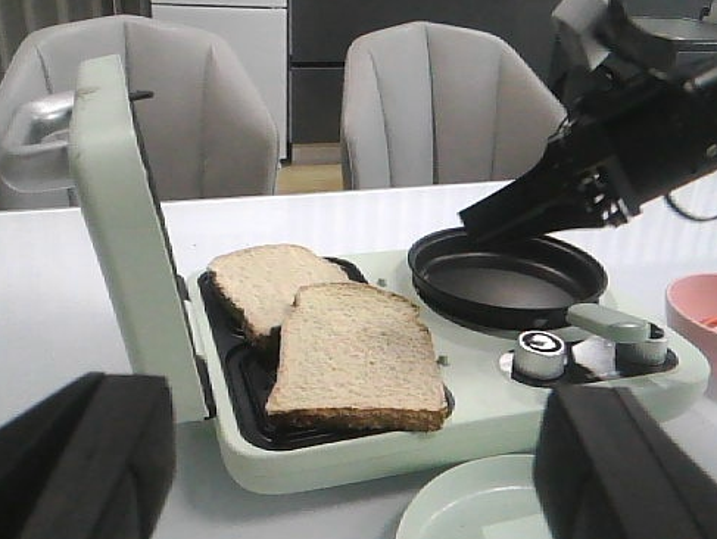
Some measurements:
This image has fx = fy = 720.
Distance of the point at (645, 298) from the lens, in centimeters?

73.6 cm

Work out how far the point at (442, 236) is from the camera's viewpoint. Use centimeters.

66.0 cm

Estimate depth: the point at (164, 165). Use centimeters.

132.6 cm

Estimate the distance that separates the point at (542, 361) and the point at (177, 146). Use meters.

0.990 m

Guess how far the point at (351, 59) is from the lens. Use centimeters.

138.0 cm

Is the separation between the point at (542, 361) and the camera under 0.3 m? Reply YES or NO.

NO

